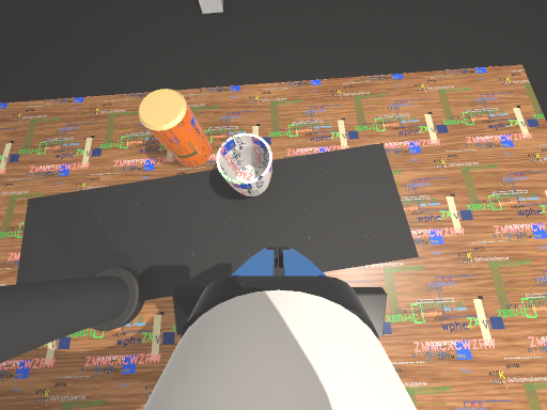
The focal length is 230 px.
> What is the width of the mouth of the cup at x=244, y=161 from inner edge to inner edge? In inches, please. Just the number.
2.8
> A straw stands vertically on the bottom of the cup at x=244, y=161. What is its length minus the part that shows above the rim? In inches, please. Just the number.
3.1
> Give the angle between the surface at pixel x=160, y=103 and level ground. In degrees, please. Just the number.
0
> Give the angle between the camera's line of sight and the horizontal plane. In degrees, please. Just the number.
74
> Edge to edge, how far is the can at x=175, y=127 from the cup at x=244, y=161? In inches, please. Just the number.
1.9
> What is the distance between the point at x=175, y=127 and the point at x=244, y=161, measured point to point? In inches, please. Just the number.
4.8
